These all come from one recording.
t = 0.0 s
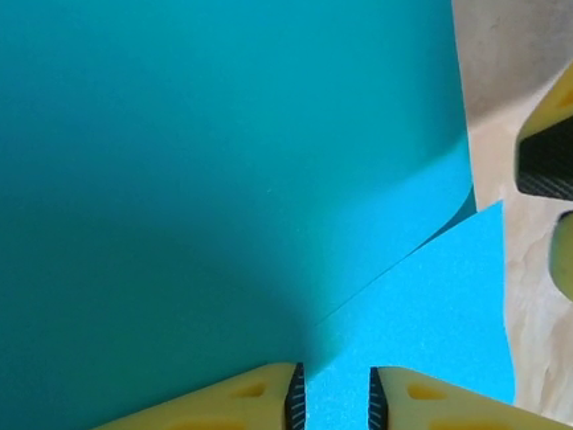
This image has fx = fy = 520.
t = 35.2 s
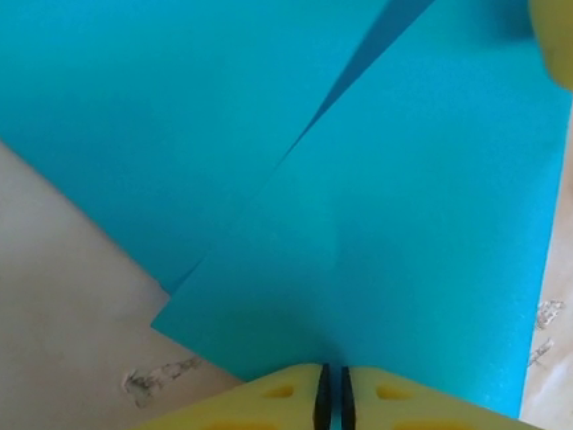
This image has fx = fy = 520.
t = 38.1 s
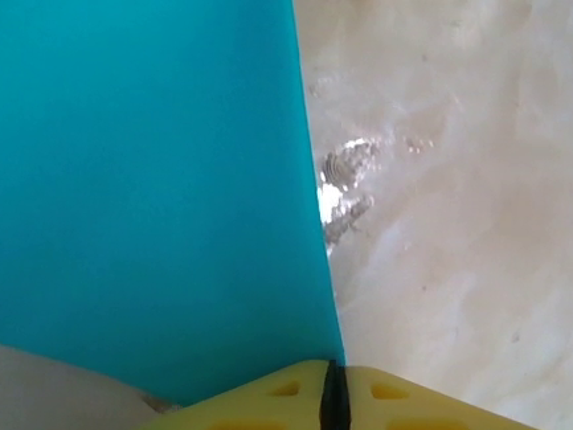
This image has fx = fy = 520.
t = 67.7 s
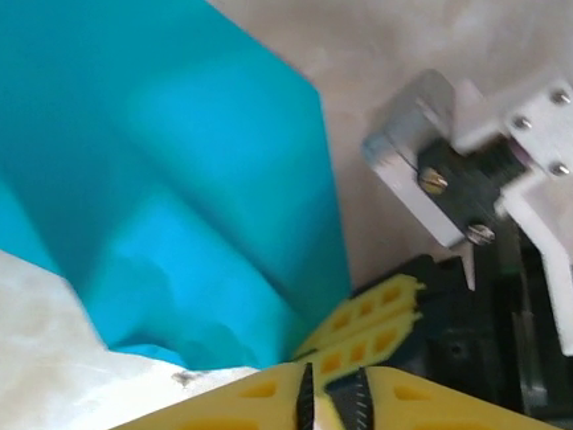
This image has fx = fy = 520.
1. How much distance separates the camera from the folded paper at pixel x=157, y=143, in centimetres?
17.4
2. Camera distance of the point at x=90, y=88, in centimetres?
16.4
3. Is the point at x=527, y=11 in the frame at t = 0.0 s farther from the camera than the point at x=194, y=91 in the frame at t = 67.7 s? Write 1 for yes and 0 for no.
0
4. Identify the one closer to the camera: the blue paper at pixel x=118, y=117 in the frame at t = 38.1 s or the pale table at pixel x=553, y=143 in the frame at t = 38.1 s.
blue paper
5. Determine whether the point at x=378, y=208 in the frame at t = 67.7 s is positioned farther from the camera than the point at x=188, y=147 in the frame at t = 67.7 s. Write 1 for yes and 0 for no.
1
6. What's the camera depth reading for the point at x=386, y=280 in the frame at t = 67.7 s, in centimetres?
20.2
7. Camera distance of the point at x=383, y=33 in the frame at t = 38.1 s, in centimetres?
8.7
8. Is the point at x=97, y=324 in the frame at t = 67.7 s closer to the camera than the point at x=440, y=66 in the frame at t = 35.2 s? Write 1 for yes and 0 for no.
0
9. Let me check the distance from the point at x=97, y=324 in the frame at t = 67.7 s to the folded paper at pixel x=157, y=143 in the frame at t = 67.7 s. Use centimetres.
6.2
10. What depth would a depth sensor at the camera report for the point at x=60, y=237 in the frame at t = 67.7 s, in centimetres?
16.6
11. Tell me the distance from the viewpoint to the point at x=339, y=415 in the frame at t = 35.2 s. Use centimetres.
9.9
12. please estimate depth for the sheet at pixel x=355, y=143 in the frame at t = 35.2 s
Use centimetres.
8.8
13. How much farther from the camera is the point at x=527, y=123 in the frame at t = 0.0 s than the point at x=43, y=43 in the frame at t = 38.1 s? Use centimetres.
3.1
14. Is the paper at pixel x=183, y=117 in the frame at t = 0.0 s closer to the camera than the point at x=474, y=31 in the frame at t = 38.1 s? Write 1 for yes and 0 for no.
1
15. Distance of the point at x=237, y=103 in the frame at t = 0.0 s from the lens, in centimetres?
7.6
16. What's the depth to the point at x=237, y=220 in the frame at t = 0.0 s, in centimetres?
8.0
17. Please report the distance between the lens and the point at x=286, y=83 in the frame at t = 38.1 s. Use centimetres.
8.2
